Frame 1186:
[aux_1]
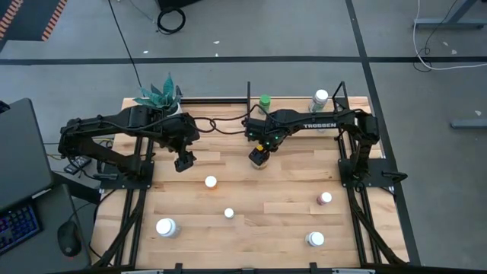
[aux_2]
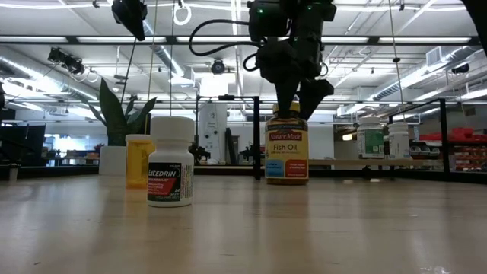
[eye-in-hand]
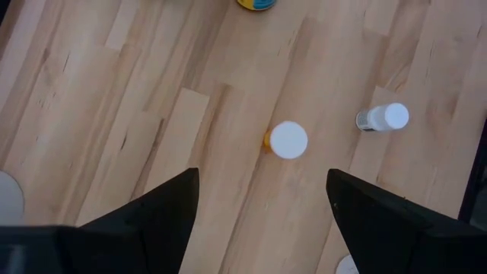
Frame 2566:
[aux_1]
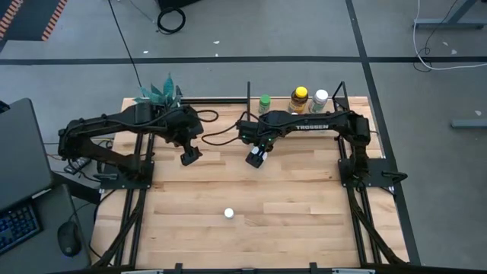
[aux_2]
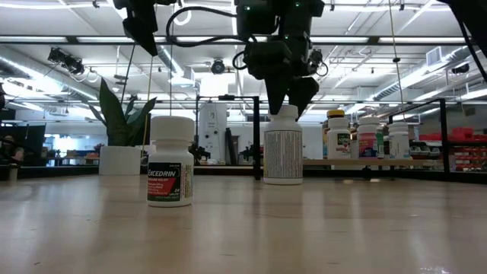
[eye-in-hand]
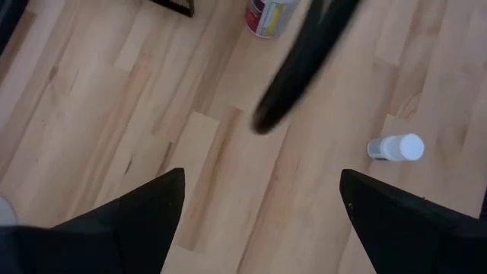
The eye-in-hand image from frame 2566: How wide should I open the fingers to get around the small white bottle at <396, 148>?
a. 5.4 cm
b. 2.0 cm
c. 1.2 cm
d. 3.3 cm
d
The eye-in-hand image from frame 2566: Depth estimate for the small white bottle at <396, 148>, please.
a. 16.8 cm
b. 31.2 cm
b
